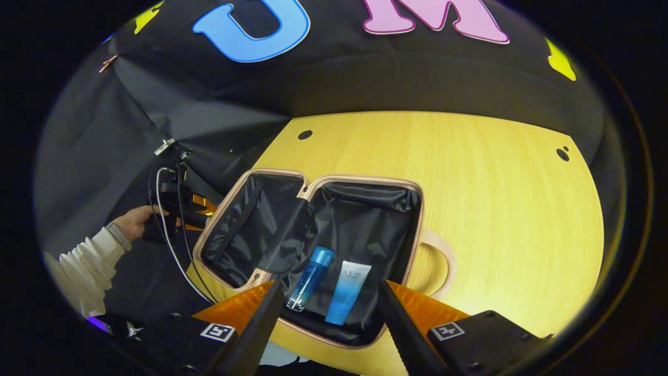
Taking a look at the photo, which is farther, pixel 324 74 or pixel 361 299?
pixel 324 74

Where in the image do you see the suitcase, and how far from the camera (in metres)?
(360, 180), 0.362 metres

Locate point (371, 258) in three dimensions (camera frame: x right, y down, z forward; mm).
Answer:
(65, 136, 315)

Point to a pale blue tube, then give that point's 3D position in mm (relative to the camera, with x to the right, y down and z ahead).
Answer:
(348,284), at (25, 180, 290)

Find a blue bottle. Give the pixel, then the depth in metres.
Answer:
(311,270), 0.305 metres

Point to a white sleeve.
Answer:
(94, 261)

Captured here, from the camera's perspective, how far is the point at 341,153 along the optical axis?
22.93 inches

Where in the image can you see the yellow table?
(498,206)

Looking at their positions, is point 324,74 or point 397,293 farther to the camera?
point 324,74

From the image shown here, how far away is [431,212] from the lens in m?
0.368

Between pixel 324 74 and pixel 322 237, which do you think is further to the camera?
pixel 324 74

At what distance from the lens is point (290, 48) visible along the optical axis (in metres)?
0.420

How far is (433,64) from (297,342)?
2.604 feet

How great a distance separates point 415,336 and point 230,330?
0.086 m

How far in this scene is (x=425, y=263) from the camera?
30.8 cm

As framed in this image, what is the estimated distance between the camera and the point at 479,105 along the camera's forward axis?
1.463 ft

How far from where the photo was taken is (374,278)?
0.942 ft

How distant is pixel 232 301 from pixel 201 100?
0.844 meters

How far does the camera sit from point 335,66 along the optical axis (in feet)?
1.554

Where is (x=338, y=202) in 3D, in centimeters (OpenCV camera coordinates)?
(1.0, 3.3, 40.1)

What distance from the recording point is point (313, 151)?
63.1 cm

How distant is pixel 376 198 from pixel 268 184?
0.246m
